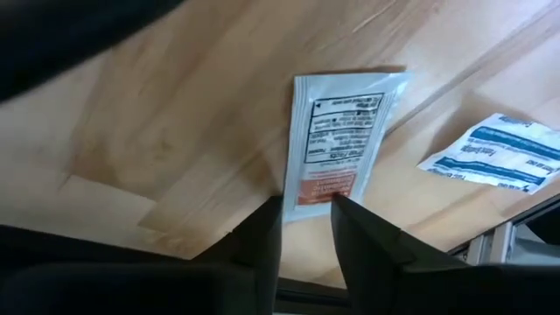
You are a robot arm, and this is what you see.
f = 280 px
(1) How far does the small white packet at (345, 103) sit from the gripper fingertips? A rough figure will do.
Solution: around 53 mm
